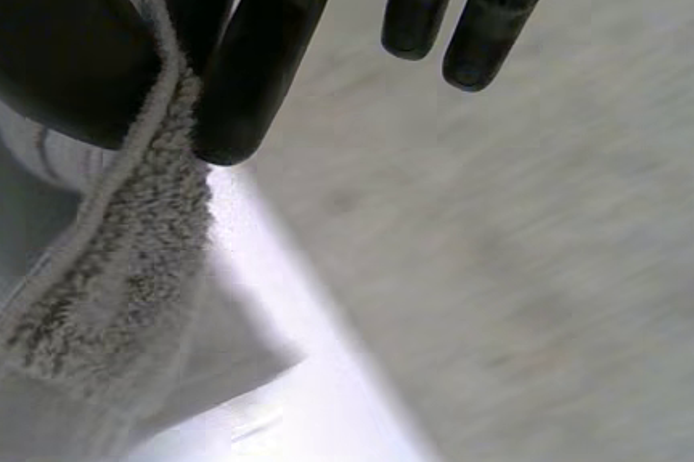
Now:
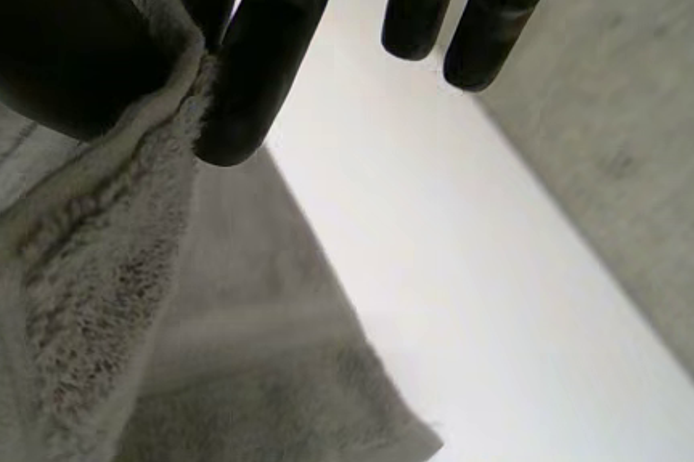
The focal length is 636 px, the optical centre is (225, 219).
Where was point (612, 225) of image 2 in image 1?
[332, 260]
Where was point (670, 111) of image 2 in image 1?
[381, 152]
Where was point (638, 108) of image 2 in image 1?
[354, 147]
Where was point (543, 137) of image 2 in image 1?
[272, 171]
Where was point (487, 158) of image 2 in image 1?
[218, 188]
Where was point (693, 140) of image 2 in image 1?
[398, 181]
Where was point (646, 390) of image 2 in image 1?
[360, 425]
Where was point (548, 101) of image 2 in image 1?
[277, 136]
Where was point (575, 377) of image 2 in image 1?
[297, 418]
